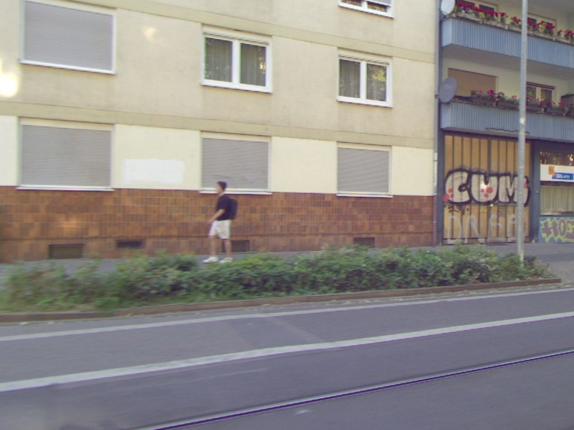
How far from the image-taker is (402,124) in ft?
55.2

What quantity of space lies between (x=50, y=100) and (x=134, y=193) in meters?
2.72

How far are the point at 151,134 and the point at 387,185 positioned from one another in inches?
281

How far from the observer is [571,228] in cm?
1990

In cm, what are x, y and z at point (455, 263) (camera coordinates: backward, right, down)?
(-1100, 359, 101)

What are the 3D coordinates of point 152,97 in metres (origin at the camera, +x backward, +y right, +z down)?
(-14.12, -3.31, -2.87)

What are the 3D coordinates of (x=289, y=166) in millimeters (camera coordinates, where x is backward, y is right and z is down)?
(-15481, 103, -1361)

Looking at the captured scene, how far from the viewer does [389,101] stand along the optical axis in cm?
1662

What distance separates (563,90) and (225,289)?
18.1 meters

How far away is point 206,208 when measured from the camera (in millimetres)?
14667

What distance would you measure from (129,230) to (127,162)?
5.31ft

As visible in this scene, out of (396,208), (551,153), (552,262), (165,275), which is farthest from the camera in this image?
(551,153)

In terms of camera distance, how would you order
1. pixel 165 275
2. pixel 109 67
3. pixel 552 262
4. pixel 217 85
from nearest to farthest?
pixel 165 275 → pixel 552 262 → pixel 109 67 → pixel 217 85

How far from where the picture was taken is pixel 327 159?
15898 mm

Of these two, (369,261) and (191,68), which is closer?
(369,261)

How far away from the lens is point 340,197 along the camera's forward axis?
16.1 meters

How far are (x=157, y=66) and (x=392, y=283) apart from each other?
27.4 feet

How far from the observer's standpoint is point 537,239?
1768cm

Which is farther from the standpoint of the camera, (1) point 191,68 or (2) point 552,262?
(1) point 191,68

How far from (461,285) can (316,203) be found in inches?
254

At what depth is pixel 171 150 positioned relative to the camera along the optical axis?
14.3 meters

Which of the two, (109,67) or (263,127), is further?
(263,127)

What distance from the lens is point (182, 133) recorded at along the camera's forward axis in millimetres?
14415
